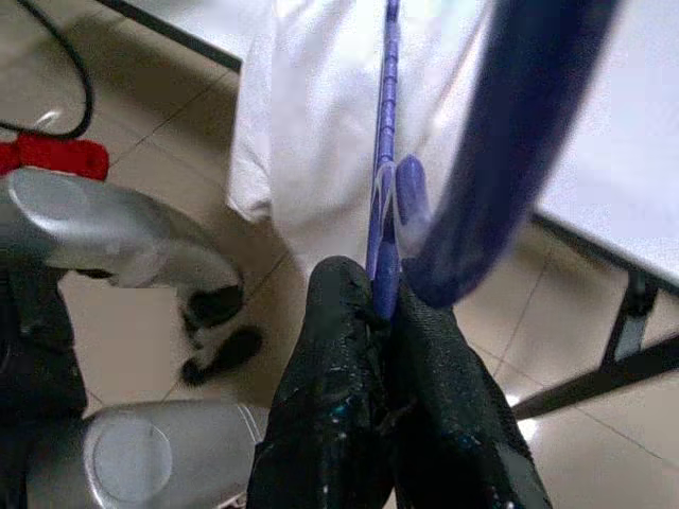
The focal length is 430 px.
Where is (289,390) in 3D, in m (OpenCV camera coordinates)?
(-0.007, 0.020, 0.062)

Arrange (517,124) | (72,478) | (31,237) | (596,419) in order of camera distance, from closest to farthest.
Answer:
(517,124)
(72,478)
(31,237)
(596,419)

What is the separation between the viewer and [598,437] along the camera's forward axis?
2.792ft

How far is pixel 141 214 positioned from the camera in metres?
0.453

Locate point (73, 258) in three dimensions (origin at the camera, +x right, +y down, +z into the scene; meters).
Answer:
(-0.249, 0.008, 0.402)

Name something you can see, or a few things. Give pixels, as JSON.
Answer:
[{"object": "purple hanger", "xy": [386, 138]}, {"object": "white garment", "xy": [330, 106]}]

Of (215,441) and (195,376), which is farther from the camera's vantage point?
(195,376)

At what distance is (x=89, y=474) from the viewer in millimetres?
293

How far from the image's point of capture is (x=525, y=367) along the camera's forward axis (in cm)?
93.3

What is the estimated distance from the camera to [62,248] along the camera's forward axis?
386mm

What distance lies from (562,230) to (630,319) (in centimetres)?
28.7

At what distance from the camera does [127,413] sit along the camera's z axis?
34.2 centimetres

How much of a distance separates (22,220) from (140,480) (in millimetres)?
236

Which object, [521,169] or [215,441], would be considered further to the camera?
[215,441]

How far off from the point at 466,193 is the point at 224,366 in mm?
923

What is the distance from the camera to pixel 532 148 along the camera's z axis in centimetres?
4.6

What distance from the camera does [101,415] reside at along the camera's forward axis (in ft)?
1.091
